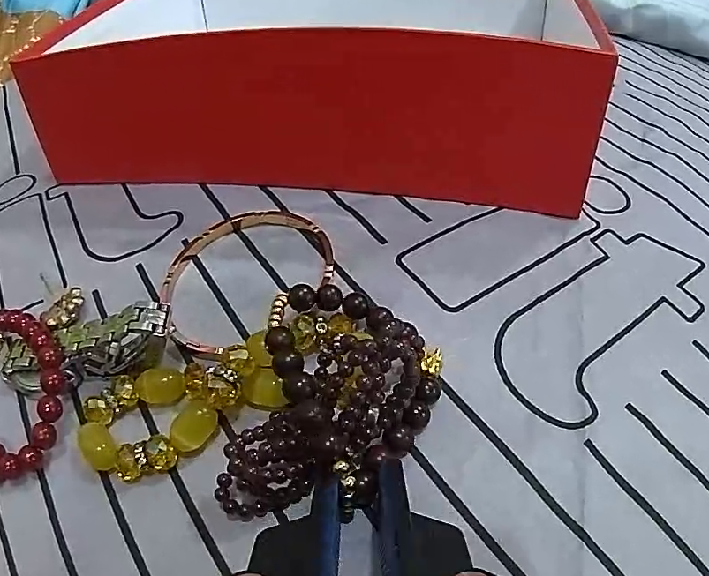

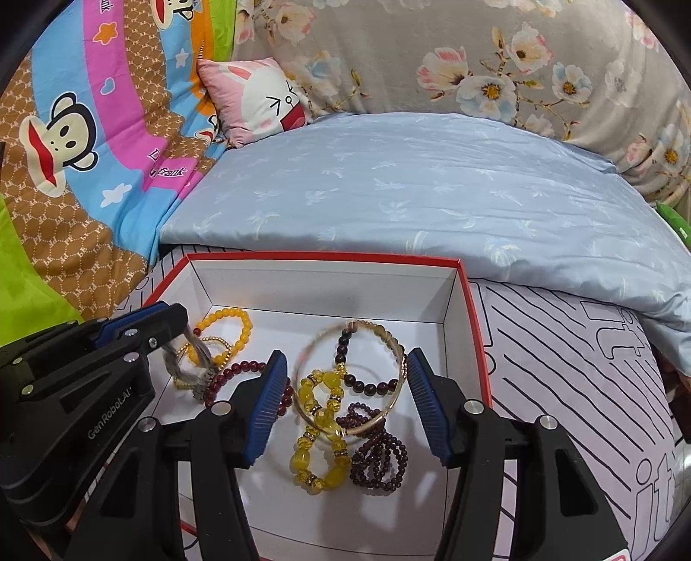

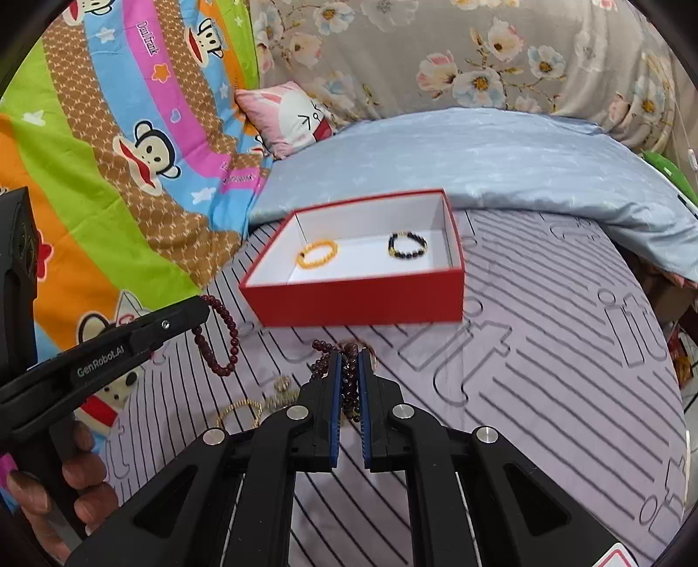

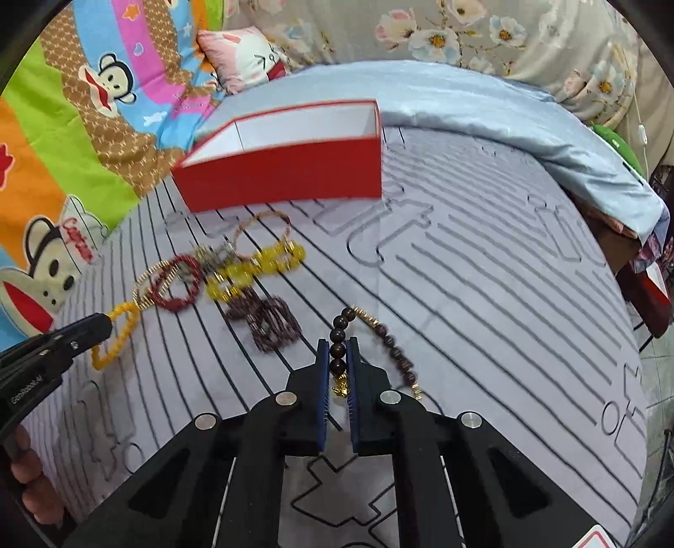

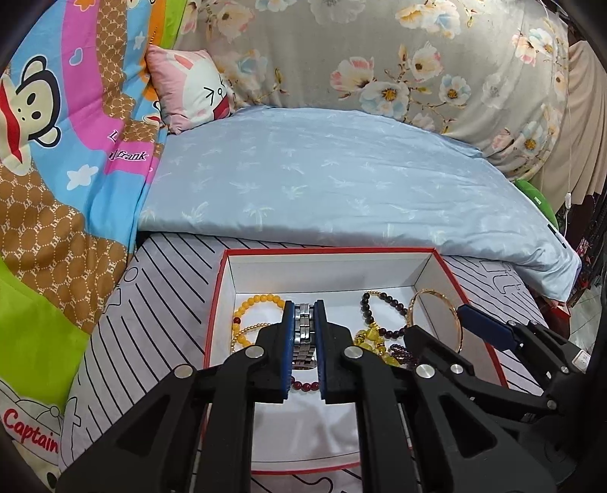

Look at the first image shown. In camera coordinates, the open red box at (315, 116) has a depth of eighteen centimetres.
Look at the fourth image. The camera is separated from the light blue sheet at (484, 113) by thirty-seven centimetres.
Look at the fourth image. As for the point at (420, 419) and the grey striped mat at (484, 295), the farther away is the grey striped mat at (484, 295).
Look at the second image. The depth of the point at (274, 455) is fourteen centimetres.
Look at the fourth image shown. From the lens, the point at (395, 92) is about forty-seven centimetres away.
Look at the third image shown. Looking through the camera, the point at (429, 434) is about six centimetres away.
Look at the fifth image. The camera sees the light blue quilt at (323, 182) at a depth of forty centimetres.
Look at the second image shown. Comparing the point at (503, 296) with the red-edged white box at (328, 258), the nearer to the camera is the red-edged white box at (328, 258).
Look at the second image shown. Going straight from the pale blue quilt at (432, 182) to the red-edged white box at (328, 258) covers twenty-five centimetres.
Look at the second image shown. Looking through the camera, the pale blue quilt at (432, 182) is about thirty-six centimetres away.
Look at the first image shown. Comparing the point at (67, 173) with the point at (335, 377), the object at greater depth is the point at (67, 173).
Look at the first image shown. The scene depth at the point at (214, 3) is thirty-three centimetres.
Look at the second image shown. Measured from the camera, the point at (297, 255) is nineteen centimetres away.
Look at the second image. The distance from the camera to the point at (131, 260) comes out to thirty centimetres.
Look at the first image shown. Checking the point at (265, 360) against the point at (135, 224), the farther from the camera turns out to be the point at (135, 224).
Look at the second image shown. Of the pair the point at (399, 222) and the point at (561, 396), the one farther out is the point at (399, 222).
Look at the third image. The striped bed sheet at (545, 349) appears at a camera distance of twenty centimetres.
